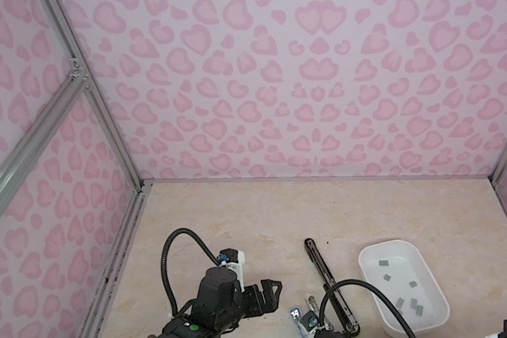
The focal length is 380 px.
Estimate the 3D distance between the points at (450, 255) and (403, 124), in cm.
40.2
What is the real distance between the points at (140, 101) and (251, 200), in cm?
42.3
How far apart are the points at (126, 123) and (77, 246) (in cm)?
37.7
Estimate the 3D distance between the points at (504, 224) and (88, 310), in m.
1.200
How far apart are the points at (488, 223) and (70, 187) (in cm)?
116.3
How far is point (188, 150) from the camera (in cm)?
118.3
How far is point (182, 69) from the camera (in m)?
0.978
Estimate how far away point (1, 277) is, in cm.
73.1
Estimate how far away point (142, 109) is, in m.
1.070
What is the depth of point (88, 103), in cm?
100.5
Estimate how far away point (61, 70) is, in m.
0.897
